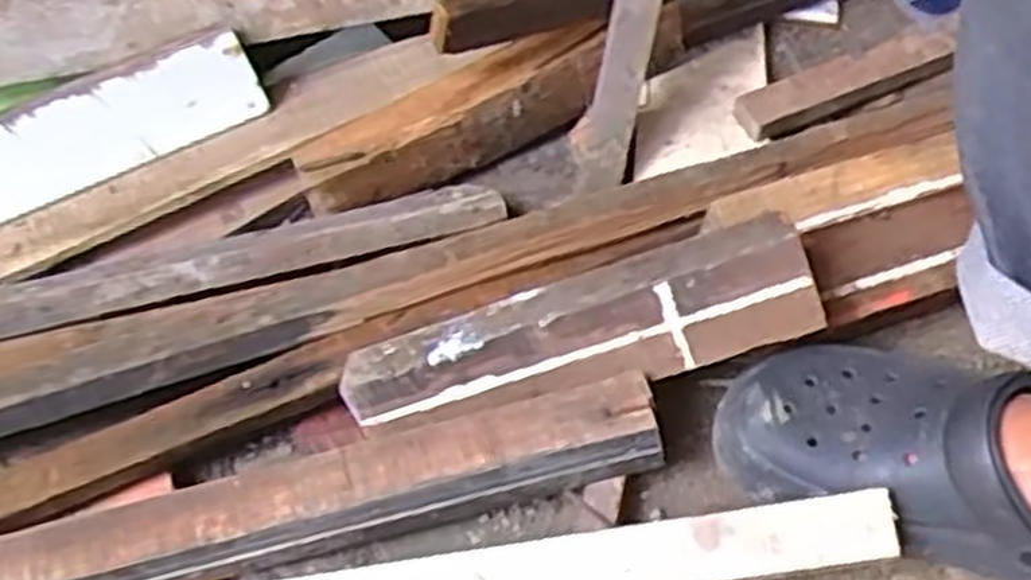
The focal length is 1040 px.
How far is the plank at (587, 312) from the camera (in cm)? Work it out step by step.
Edge pixels: (347, 409), (809, 266)
Physical size ≈ 27.5 cm
Size in the image = √((809 − 347)² + (409 − 266)²) = 484 px
Distance from the camera = focal length × physical size ÷ size in the image = 1040 × 27.5 ÷ 484 = 59.1 cm
